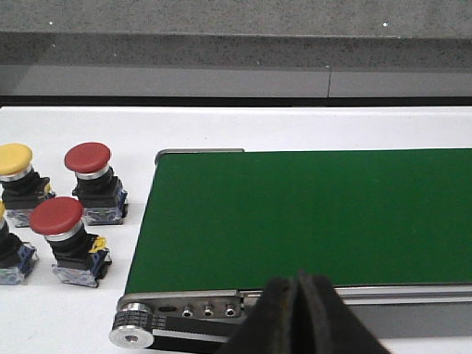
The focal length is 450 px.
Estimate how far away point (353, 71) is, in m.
0.564
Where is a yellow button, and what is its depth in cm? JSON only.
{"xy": [14, 157], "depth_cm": 38.9}
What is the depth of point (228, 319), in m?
0.319
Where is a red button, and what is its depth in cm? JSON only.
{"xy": [91, 157], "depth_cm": 39.3}
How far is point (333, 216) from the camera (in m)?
0.360
